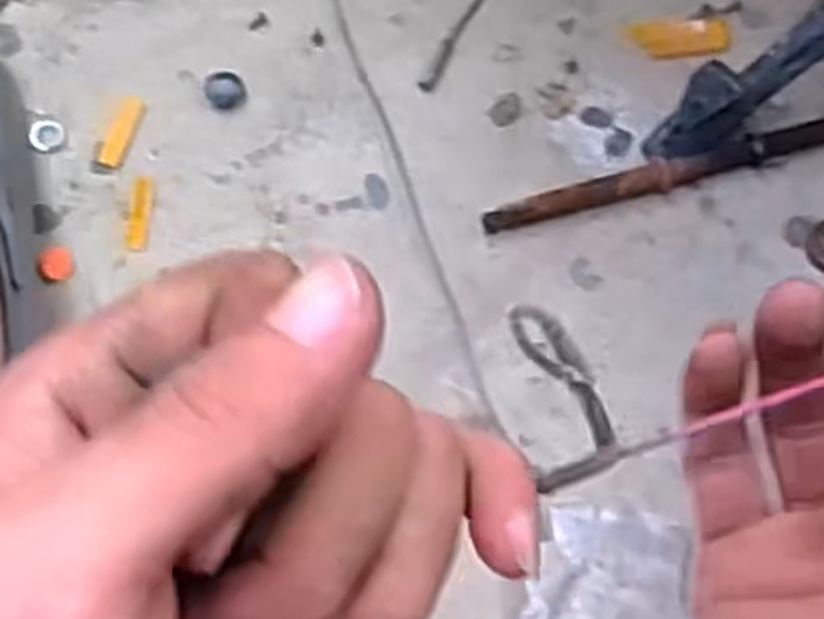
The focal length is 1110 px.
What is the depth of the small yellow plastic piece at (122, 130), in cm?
70.3
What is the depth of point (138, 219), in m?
0.680
